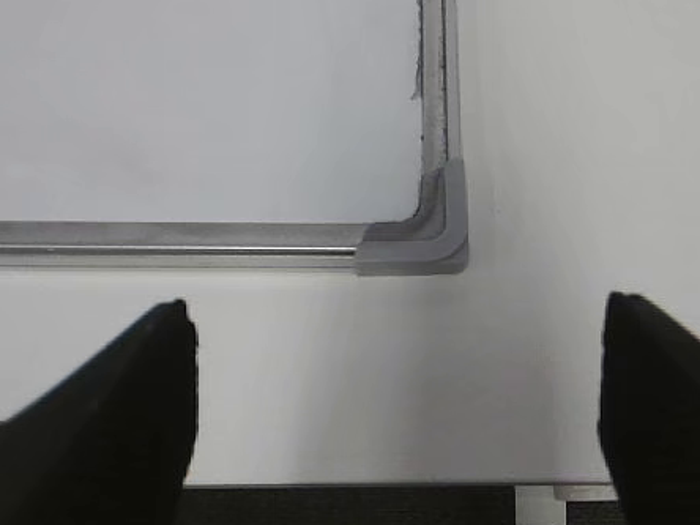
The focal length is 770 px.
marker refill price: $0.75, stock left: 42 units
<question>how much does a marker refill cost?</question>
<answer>a marker refill costs $0.75.</answer>
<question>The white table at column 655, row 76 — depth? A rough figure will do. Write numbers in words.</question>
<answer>three hundred forty-nine millimetres</answer>
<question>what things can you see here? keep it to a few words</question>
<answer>framed whiteboard, white table, two dark gripper fingers</answer>
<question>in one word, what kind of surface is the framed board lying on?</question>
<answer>table</answer>
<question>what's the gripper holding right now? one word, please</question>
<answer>nothing</answer>
